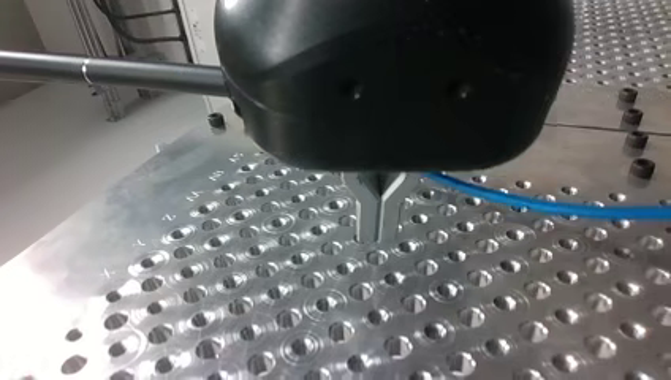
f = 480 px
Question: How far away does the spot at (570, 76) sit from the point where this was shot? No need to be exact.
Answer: 34 centimeters

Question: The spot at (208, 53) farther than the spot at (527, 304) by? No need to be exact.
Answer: 159 centimeters

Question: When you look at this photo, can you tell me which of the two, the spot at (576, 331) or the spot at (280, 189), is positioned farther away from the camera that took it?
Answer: the spot at (280, 189)

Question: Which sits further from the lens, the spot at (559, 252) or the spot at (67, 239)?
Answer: the spot at (67, 239)

